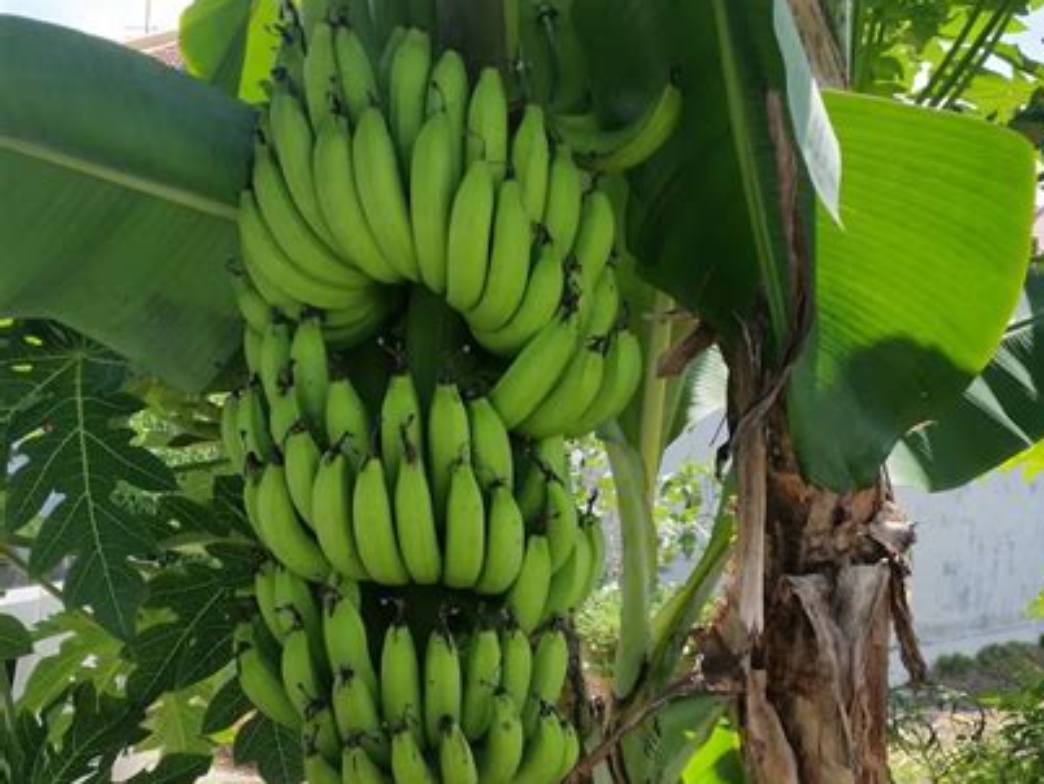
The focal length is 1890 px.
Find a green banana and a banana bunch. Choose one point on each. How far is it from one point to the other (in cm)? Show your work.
Green banana: pixel (432, 198), depth ~ 151.7 cm
Banana bunch: pixel (424, 401), depth ~ 158.1 cm
Offset in the image plane ~ 15.7 cm
Depth offset = 158.1 - 151.7 = 6.4 cm
Distance = sqrt(offset in the image plane**2 + depth offset**2) = sqrt(15.7**2 + 6.4**2) = 17.0 cm
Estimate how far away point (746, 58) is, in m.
1.624
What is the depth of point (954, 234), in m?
1.648
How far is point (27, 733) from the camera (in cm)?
232.4
